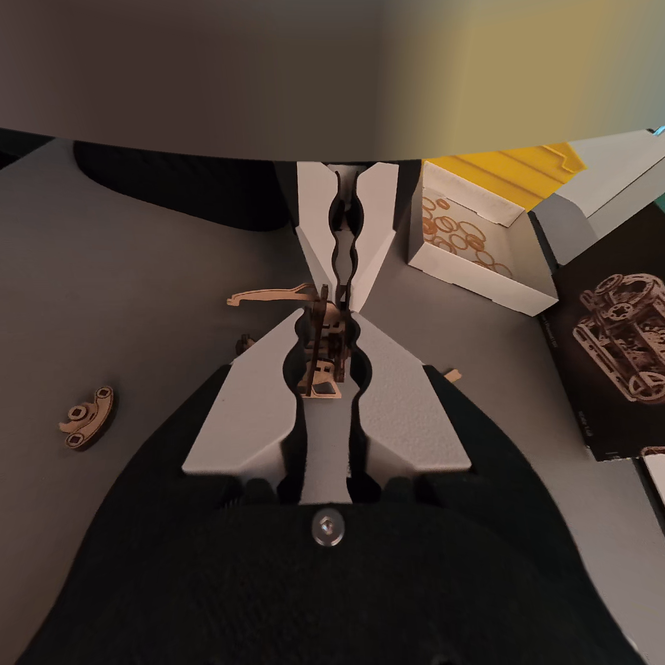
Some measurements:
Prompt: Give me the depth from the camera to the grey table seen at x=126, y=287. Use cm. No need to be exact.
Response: Around 19 cm

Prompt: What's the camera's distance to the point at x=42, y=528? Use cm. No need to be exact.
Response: Around 12 cm

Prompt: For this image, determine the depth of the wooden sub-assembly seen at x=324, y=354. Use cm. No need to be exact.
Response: Around 17 cm

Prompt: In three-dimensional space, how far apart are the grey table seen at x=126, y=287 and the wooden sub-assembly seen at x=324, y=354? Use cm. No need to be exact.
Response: Around 15 cm

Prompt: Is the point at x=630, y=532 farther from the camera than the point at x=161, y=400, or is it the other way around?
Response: The point at x=630, y=532

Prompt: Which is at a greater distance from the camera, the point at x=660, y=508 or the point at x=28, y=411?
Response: The point at x=660, y=508

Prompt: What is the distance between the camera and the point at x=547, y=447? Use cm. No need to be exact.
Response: Around 24 cm

